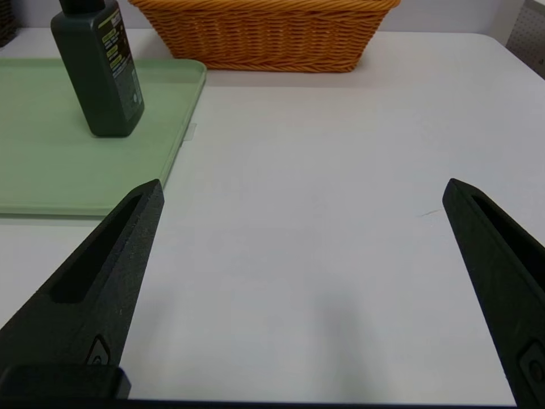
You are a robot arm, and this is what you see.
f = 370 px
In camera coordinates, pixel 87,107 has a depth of 12.4 inches.
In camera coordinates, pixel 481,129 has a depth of 14.1 inches.
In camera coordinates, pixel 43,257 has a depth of 9.4 inches.
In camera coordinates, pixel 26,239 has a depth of 9.8 inches.
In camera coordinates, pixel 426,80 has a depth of 17.4 inches.
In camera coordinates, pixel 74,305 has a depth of 2.8 inches.
